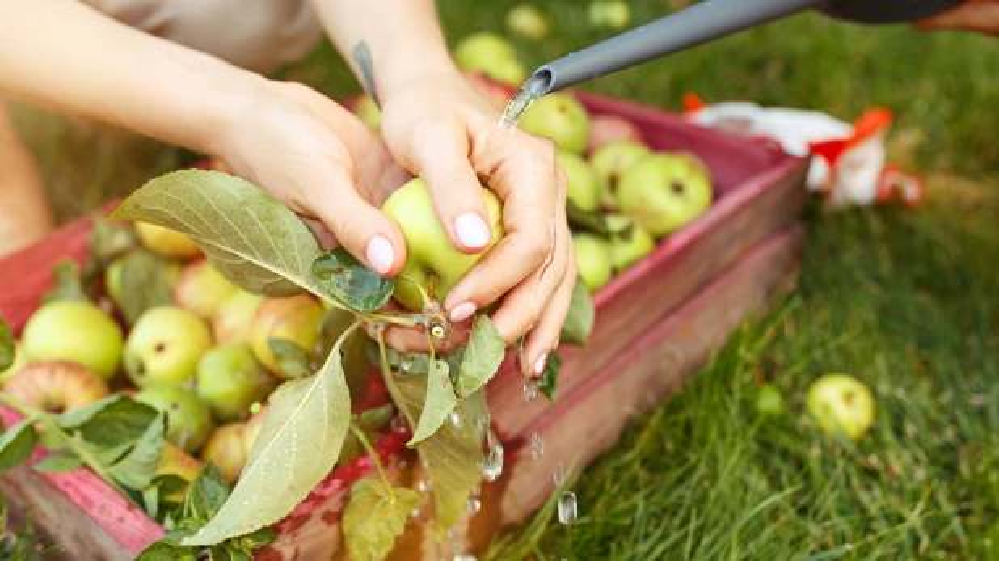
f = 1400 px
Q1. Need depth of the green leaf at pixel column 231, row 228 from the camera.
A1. 25.6 in

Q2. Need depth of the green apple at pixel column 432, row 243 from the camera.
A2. 25.3 in

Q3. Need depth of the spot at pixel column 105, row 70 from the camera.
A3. 29.1 in

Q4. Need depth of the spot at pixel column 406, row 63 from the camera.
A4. 30.2 in

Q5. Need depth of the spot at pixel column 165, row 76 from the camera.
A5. 28.7 in

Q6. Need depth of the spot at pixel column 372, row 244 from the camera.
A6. 24.4 in

